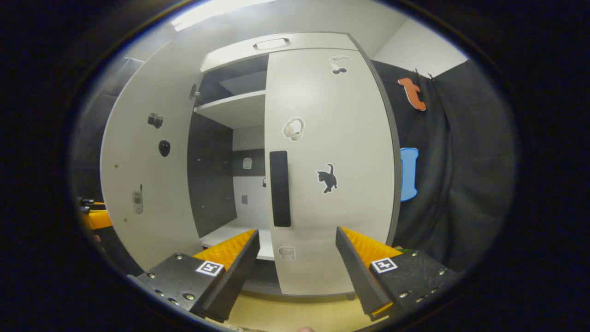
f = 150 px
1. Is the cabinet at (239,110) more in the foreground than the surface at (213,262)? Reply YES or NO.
NO
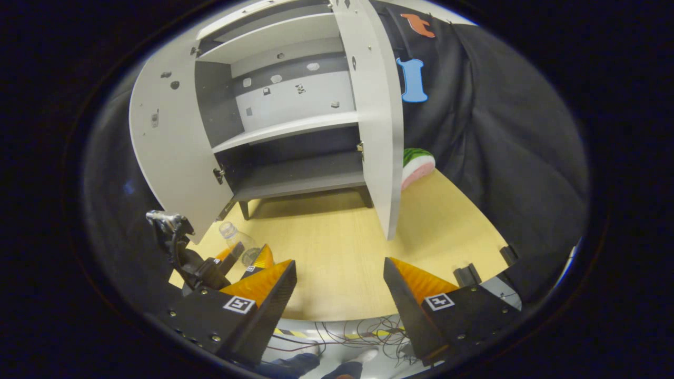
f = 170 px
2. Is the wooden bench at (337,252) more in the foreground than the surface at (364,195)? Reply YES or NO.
YES
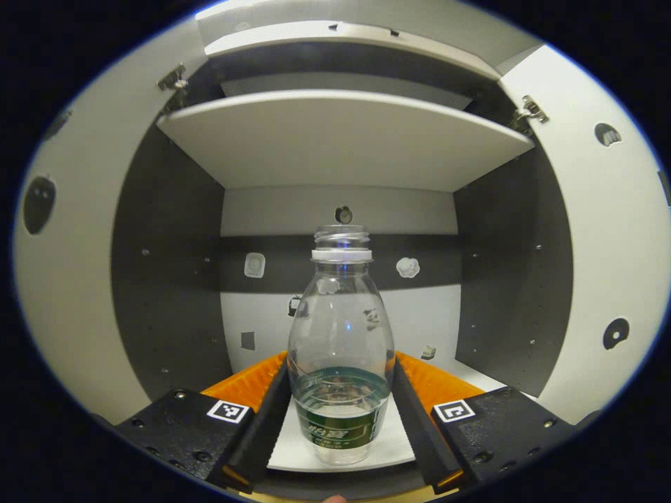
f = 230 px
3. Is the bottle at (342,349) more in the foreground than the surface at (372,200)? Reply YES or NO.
YES
